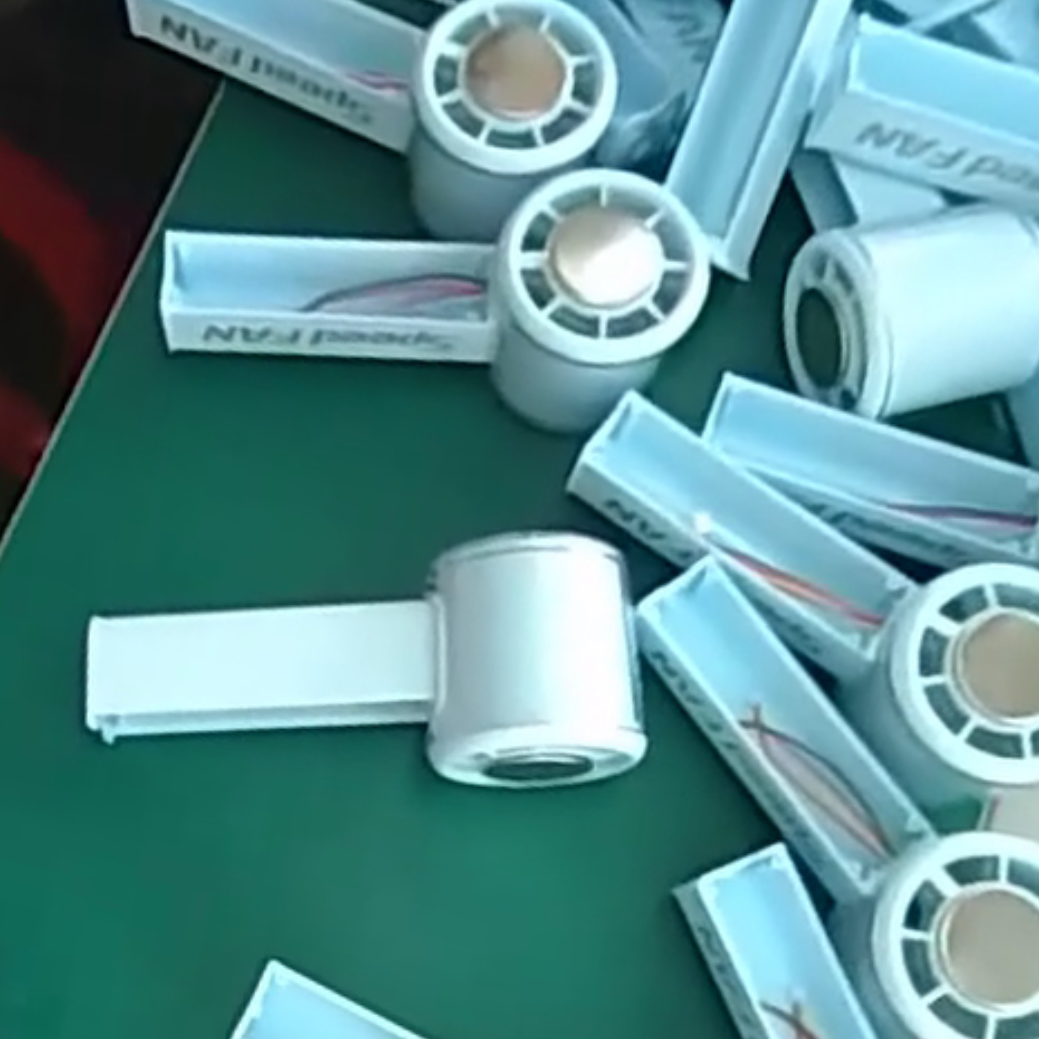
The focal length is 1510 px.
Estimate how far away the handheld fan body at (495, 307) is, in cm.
44.4
